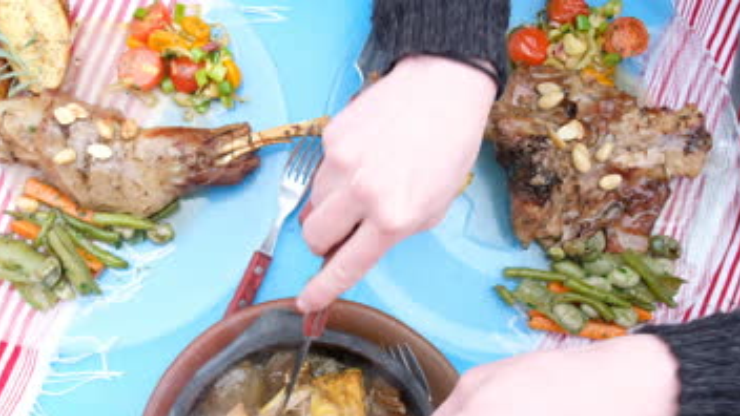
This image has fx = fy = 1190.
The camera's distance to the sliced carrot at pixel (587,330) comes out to 956mm.
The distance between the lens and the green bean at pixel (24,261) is 924mm.
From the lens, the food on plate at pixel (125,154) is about 933mm away.
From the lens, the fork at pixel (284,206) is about 946mm away.
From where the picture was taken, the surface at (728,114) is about 967mm away.
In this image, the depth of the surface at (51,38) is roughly 939mm.
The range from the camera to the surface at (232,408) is 861mm.
